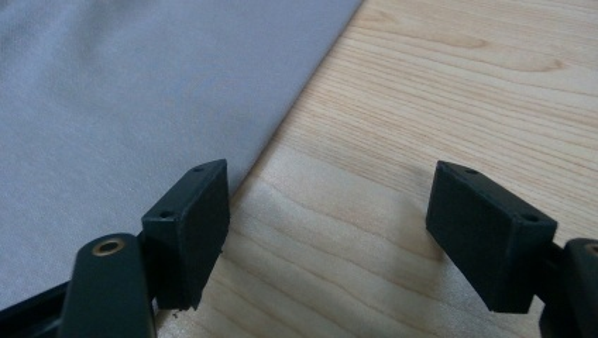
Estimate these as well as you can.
**Question:** Need depth of the cloth at (140,106) from the camera. In millimeters, please. Format: JSON
**Answer:** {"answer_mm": 132}

**Question:** What's the distance from my viewpoint to point (447,269)? In millimeters, please. Format: JSON
**Answer:** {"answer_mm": 98}

**Question:** Depth reading at point (119,264)? In millimeters, please. Format: JSON
**Answer:** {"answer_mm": 57}

**Question:** Estimate how far from the lens point (591,200) is. In millimeters, please. Format: JSON
**Answer:** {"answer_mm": 109}

**Question:** Please give distance of the cloth at (140,106) from point (447,269). In millimeters, please. Format: JSON
**Answer:** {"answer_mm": 135}

**Question:** Point (123,82) and point (59,237): which of them is farther from the lens? Format: JSON
**Answer:** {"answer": "point (123,82)"}

